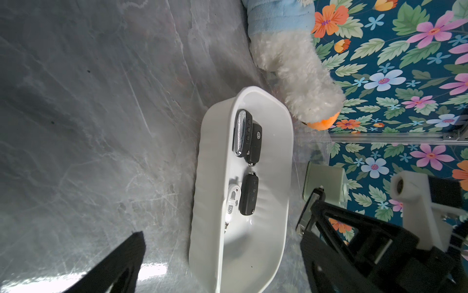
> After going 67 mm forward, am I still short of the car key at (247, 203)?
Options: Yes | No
Yes
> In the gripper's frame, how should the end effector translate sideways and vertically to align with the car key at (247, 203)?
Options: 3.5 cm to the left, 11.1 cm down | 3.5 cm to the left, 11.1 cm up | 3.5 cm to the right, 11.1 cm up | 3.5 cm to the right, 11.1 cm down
3.5 cm to the right, 11.1 cm down
